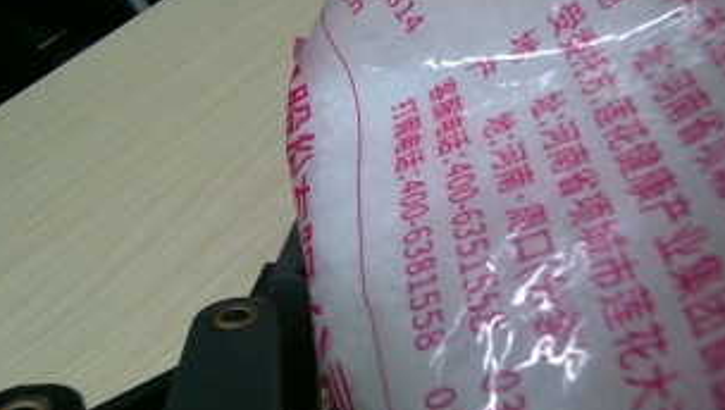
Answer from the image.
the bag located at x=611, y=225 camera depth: 6.1 centimeters.
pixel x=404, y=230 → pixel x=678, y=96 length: 4.0 centimeters.
